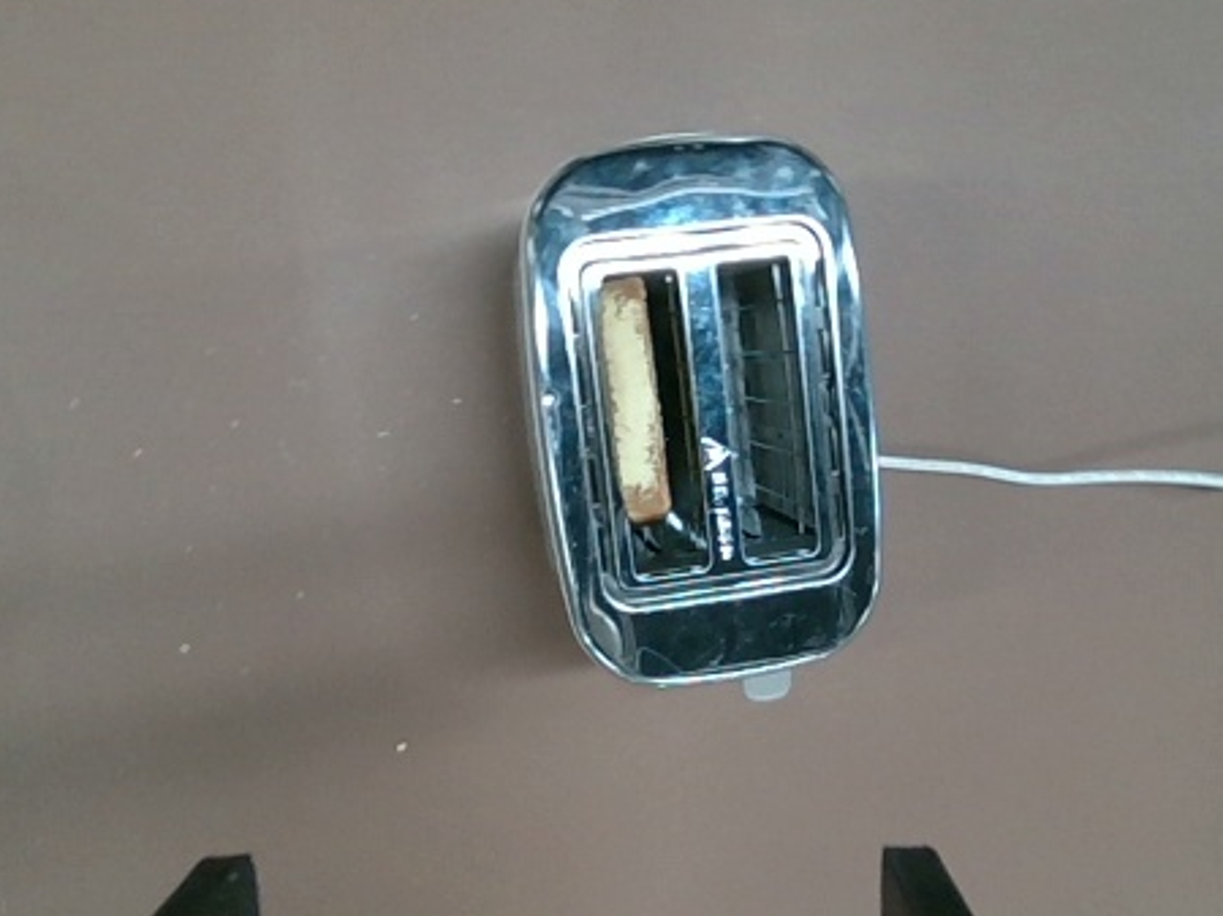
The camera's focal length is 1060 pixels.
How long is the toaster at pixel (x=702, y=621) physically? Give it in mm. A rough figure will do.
242 mm
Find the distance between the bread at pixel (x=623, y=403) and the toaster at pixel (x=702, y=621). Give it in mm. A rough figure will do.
104 mm
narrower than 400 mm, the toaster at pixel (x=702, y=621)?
Yes
